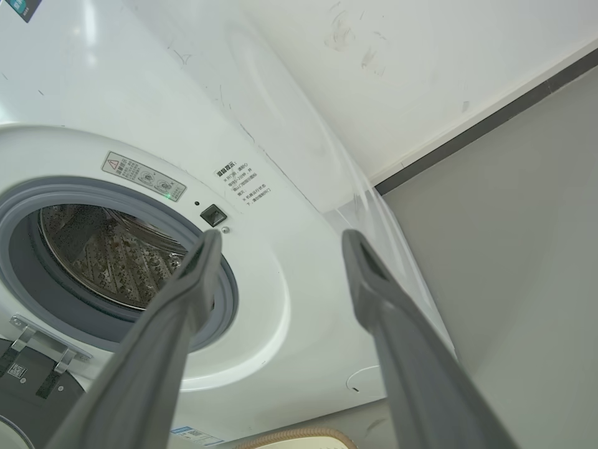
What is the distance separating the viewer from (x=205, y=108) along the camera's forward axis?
0.817ft

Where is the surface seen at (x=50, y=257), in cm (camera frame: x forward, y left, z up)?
(47.4, 41.4, -5.6)

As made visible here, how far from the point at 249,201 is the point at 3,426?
51.6 centimetres

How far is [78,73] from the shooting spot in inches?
9.08

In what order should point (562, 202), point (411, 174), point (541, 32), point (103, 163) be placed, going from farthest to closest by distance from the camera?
point (411, 174) > point (541, 32) > point (562, 202) > point (103, 163)

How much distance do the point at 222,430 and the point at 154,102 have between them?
693mm

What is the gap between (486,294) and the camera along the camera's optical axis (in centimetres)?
59.7

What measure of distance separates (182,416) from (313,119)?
0.658 meters

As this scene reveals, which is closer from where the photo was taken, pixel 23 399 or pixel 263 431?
pixel 23 399

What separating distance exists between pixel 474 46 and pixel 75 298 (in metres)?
1.014

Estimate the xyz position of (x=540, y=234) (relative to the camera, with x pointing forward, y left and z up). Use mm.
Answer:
(603, -459, -18)

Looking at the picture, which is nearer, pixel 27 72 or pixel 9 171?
pixel 27 72

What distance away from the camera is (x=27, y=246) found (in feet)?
1.367

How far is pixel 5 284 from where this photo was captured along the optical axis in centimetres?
41.0

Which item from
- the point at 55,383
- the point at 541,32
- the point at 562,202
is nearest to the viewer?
the point at 55,383

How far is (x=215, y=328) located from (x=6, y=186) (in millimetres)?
319

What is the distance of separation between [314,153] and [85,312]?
47.4cm

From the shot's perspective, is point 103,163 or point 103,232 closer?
point 103,163

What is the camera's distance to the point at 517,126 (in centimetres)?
82.0

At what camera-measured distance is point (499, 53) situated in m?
0.752

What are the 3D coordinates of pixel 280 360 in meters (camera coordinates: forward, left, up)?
(0.472, 0.030, -0.209)

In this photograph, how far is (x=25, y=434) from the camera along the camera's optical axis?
41.9 cm

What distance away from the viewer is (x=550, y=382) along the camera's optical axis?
1.479 ft
